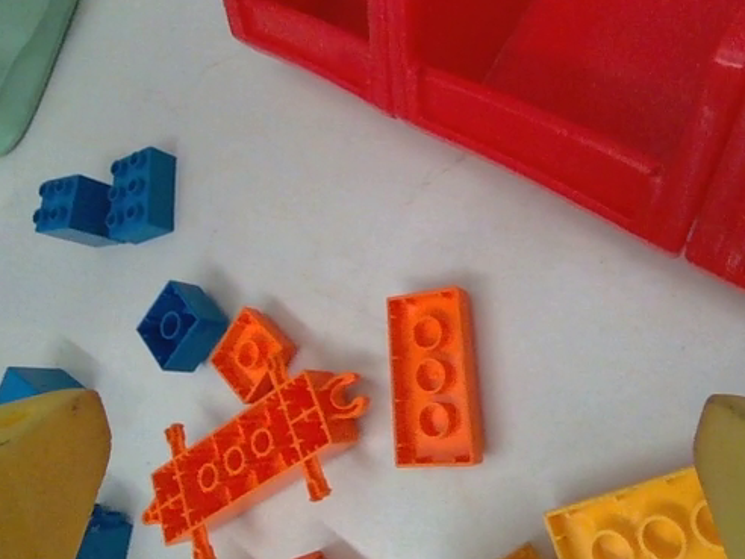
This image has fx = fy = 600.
<question>fingers to the orange brick seen at <438, 432> how far</question>
<answer>about 13.8 cm</answer>
